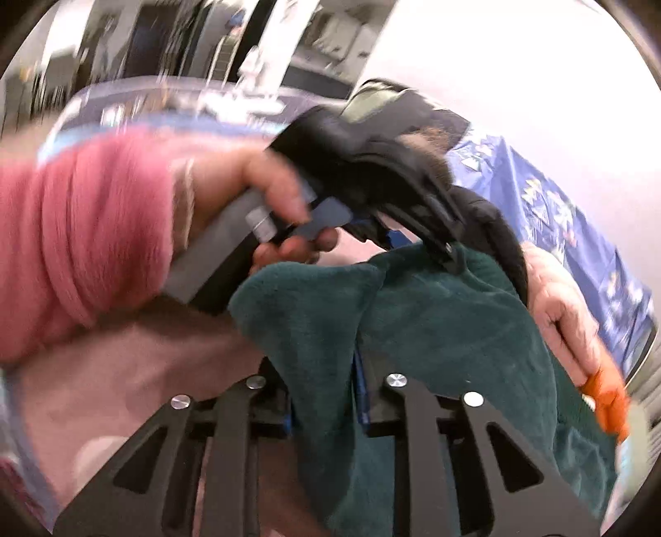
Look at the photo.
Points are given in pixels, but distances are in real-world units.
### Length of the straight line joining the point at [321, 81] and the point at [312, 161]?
approximately 339.8 cm

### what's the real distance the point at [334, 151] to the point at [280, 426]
approximately 13.4 cm

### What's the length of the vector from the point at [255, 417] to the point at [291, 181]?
approximately 11.7 cm

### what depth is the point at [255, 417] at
approximately 6.6 cm

